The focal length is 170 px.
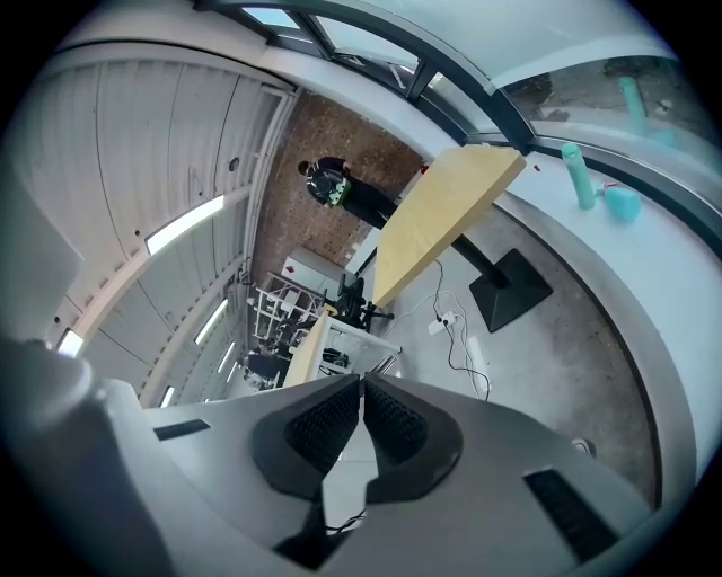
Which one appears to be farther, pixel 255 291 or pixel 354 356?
pixel 255 291

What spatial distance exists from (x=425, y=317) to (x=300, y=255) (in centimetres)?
278.0

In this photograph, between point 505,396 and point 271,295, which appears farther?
point 271,295

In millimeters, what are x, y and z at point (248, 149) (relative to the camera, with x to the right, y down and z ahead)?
(-1882, -2298, 2049)

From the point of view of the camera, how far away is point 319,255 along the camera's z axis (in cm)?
362.7

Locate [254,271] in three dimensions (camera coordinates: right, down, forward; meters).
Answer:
(-2.876, -0.441, 4.100)

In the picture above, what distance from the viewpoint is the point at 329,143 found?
221.0cm

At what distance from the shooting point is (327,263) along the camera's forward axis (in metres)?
3.635

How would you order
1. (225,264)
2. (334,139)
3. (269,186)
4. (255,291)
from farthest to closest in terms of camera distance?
(255,291)
(225,264)
(269,186)
(334,139)

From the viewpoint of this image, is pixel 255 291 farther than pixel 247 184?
Yes

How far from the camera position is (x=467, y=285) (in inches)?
45.87

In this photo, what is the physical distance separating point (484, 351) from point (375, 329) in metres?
1.437

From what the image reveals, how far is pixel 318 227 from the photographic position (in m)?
3.208

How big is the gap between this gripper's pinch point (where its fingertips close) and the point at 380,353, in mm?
1854

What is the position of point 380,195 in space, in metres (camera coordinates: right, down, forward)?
(0.226, -1.132, 1.939)

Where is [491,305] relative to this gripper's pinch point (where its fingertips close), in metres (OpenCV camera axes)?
(0.787, 0.059, 0.780)

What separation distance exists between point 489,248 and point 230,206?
152.79 inches

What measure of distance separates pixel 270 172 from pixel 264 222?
1050mm

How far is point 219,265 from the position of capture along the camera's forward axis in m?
3.084

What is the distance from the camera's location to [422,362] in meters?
1.226

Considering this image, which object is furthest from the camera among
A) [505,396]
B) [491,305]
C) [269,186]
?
[269,186]

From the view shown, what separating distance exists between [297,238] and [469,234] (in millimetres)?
3179

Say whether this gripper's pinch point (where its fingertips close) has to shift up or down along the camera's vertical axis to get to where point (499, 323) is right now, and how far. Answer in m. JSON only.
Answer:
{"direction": "down", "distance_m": 0.152}

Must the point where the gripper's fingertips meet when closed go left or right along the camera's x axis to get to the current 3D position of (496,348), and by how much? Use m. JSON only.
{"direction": "right", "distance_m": 0.749}

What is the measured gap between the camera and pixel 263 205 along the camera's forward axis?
2.970 m

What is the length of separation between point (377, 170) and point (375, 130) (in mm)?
640

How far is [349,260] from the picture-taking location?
11.924 ft
